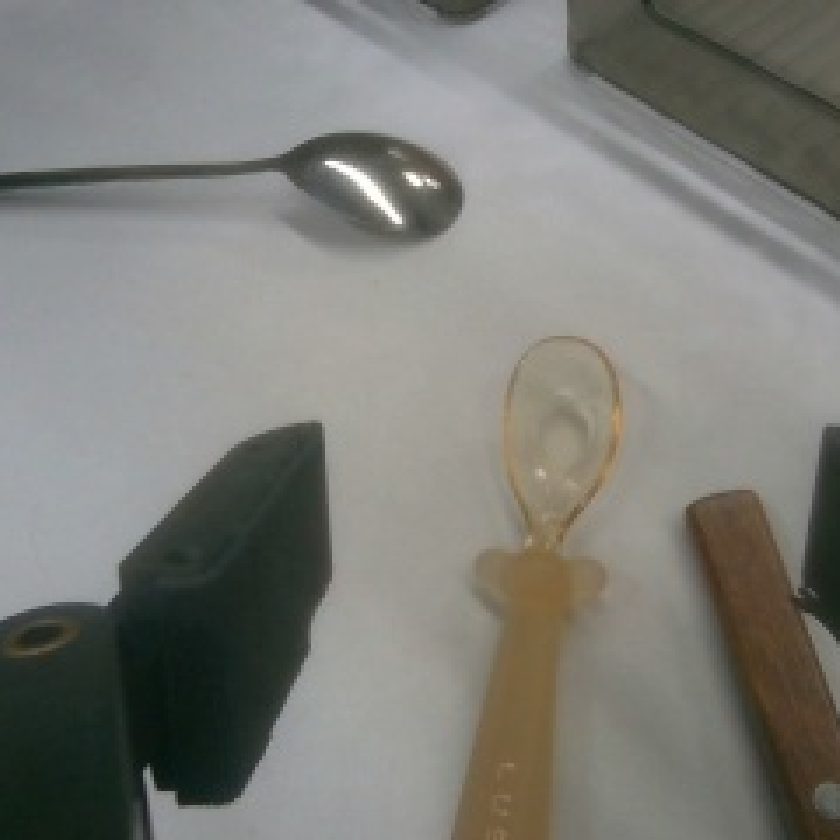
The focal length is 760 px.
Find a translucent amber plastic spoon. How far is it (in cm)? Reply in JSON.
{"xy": [565, 411], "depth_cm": 18.8}
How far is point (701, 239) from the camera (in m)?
0.21
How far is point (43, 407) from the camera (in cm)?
19.8
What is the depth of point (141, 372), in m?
0.20
